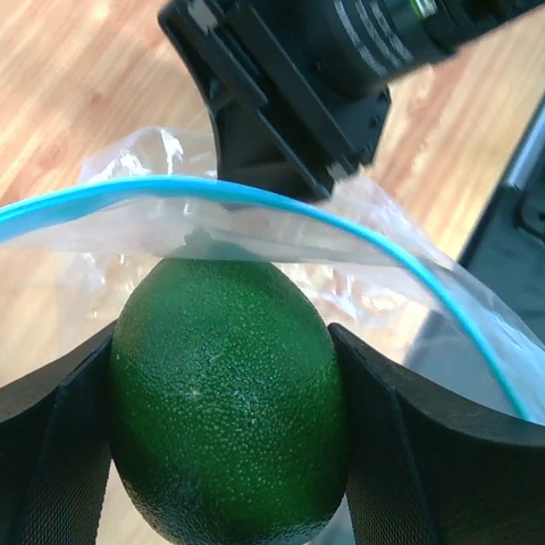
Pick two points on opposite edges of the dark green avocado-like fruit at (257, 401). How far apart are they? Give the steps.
Physical span ≈ 5.9 cm
Edge pixels: (109, 401), (344, 401)
Span in the image = 344 − 109 = 235 px
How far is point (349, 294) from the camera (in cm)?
28.3
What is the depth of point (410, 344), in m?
0.282
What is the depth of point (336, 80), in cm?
15.7
